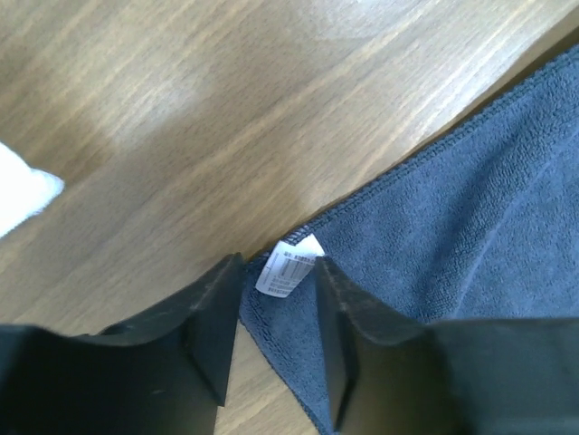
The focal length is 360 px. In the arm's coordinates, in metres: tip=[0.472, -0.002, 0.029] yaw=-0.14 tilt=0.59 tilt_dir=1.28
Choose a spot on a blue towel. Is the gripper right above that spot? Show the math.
Blue towel: pixel (465, 231)
Going straight down, the gripper lands at: (277, 255)
Offset right in the image ≈ 0.085 m
Offset up in the image ≈ 0.009 m
Image right, in the arm's axes = (cos(yaw), sin(yaw)) = (cos(-0.14), sin(-0.14)) = (0.990, -0.140)
Image up, in the arm's axes = (-sin(yaw), cos(yaw)) = (0.140, 0.990)
Move = offset right × image right + offset up × image up = 0.085 × (0.990, -0.140) + 0.009 × (0.140, 0.990) = (0.085, -0.003) m
Target = tip + move = (0.472, -0.002) + (0.085, -0.003) = (0.557, -0.005) m
Distance to move = √(0.085² + (-0.003)²) = 0.085 m
Lined up (within 0.02 m)? 0.085 ≥ 0.02, so no
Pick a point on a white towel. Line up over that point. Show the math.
White towel: pixel (29, 189)
Going straight down, the gripper lands at: (277, 255)
Offset right in the image ≈ -0.074 m
Offset up in the image ≈ 0.039 m
Image right, in the arm's axes = (cos(yaw), sin(yaw)) = (cos(-0.14), sin(-0.14)) = (0.990, -0.140)
Image up, in the arm's axes = (-sin(yaw), cos(yaw)) = (0.140, 0.990)
Move = offset right × image right + offset up × image up = -0.074 × (0.990, -0.140) + 0.039 × (0.140, 0.990) = (-0.068, 0.049) m
Target = tip + move = (0.472, -0.002) + (-0.068, 0.049) = (0.404, 0.047) m
Distance to move = √((-0.068)² + 0.049²) = 0.084 m
Lined up before the move (within 0.02 m)? 0.084 ≥ 0.02, so no
